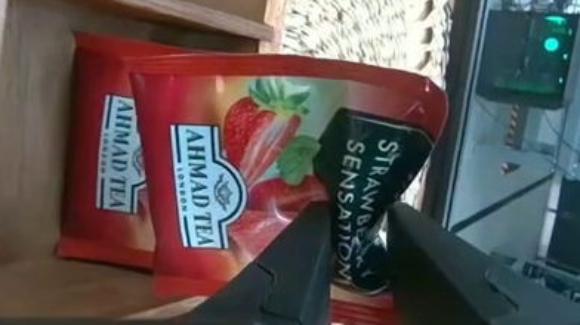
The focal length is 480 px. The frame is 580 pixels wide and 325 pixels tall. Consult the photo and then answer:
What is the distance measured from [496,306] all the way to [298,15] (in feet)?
0.572

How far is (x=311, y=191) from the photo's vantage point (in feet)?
0.337

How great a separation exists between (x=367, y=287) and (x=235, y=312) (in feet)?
0.145

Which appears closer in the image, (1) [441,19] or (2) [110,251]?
(2) [110,251]

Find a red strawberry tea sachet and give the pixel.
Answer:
(280, 148)

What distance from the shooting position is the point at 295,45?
21.6cm

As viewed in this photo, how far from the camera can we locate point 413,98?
92mm

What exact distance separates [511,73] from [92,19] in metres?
2.443

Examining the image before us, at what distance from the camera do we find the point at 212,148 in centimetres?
10.7

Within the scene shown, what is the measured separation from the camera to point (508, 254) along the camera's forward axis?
11.316 feet

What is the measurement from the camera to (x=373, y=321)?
101mm

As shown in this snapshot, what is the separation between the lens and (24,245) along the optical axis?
0.456 ft

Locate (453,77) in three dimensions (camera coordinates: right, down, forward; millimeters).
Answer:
(122, -64, 351)

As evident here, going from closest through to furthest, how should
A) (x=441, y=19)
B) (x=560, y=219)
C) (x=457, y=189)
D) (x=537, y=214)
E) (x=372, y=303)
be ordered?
(x=372, y=303) → (x=441, y=19) → (x=457, y=189) → (x=560, y=219) → (x=537, y=214)

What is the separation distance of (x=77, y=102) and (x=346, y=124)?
0.082 meters

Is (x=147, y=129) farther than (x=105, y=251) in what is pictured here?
No

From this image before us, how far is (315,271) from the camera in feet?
0.245

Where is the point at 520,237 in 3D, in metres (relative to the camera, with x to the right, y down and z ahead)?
(1.727, 0.559, 3.548)
